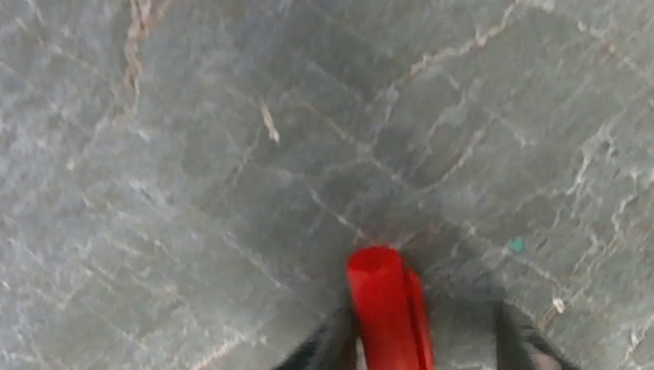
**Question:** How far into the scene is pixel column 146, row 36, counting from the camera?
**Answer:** 13.0 cm

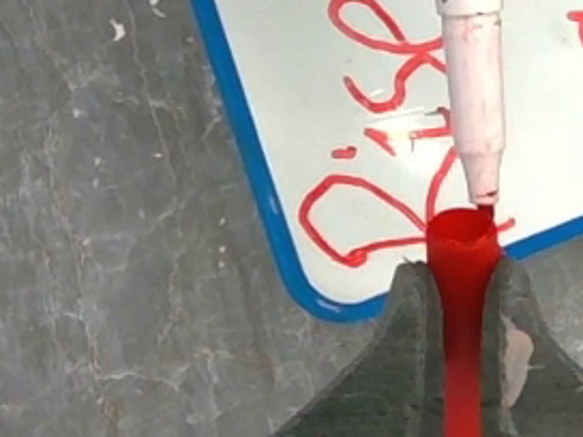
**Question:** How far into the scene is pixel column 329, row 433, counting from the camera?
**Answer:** 8.3 cm

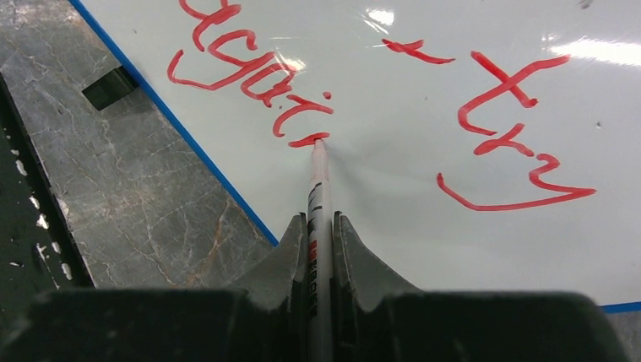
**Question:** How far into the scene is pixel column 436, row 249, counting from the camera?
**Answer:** 20.5 cm

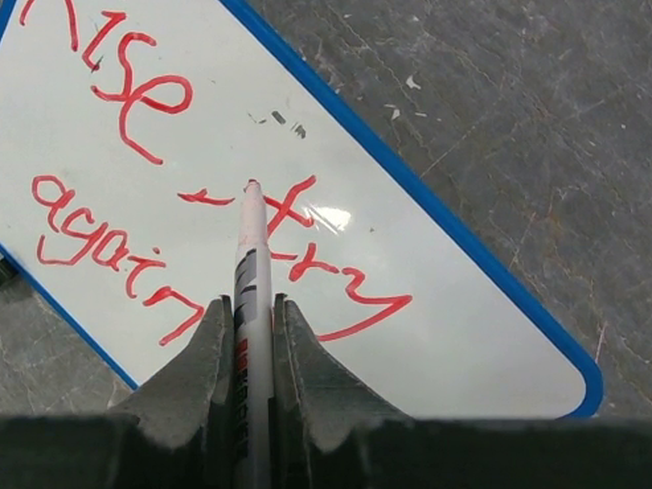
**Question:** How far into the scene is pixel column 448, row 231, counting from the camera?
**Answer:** 22.1 cm

